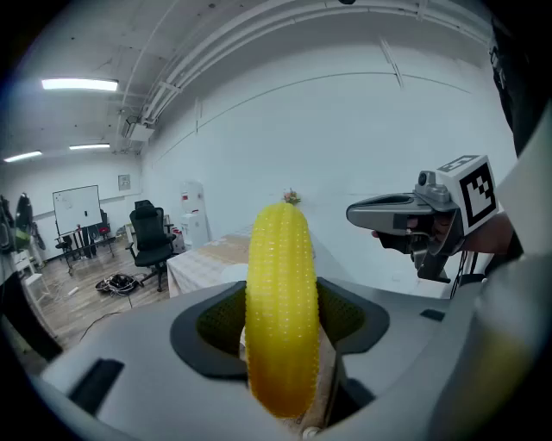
Input: quick check: the spot at pixel column 371, row 184 or the spot at pixel column 203, row 179 closer to cam? Answer in a sentence.
Output: Out of the spot at pixel column 371, row 184 and the spot at pixel column 203, row 179, closest to the camera is the spot at pixel column 371, row 184.
Input: What is the depth value of the spot at pixel column 217, row 175 (cm)? Answer in a sentence.
Output: The z-distance from the camera to the spot at pixel column 217, row 175 is 153.9 cm.
Input: Tell me the distance between the spot at pixel column 386, row 223 and the spot at pixel column 203, row 179. I need it in cm. Answer in a sentence.
Output: The spot at pixel column 386, row 223 and the spot at pixel column 203, row 179 sit about 204.3 cm from each other.
Input: Estimate depth: the spot at pixel column 254, row 114. I need it in cm. Answer in a sentence.
Output: From the lens, the spot at pixel column 254, row 114 is about 115.9 cm away.
